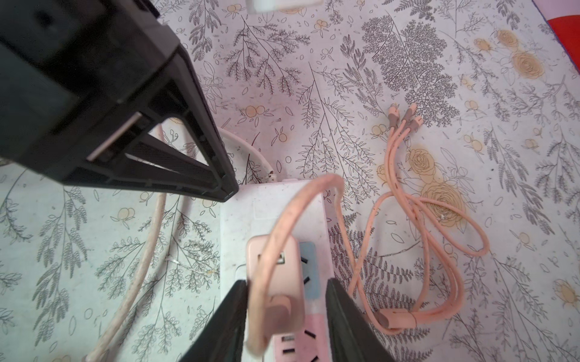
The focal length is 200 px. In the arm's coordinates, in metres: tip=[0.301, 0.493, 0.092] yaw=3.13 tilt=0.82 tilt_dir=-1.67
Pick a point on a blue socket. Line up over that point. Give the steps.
Blue socket: at (310, 275)
Where the gripper would land: (284, 292)
Error right in the image ≈ 0.022 m
Error up in the image ≈ 0.002 m
Image right, in the arm's axes = (cos(yaw), sin(yaw)) = (cos(3.13), sin(3.13)) = (-1.000, 0.012)
Image up, in the arm's axes = (-sin(yaw), cos(yaw)) = (-0.012, -1.000)
Move = error right · image right + error up · image up = 0.022 · (-1.000, 0.012) + 0.002 · (-0.012, -1.000) = (-0.022, -0.002) m
New position = tip + move = (0.301, 0.493) + (-0.022, -0.002) = (0.279, 0.491) m
Distance to move = √((-0.022)² + (-0.002)²) = 0.022 m
Lined up before moving (within 0.02 m)? 0.022 ≥ 0.02, so no
